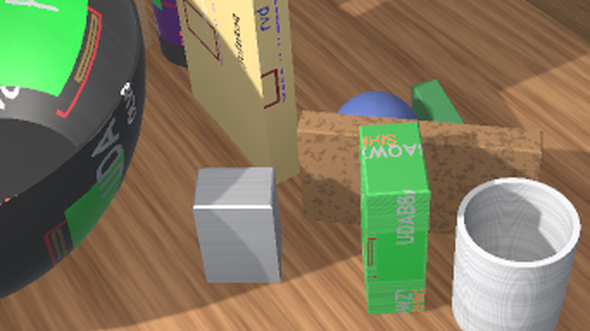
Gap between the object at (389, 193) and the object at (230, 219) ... 0.036 m
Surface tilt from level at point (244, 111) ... 90°
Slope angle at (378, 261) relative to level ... 90°
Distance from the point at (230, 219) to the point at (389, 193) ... 0.075 m
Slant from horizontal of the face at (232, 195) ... 0°
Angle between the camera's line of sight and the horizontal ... 45°
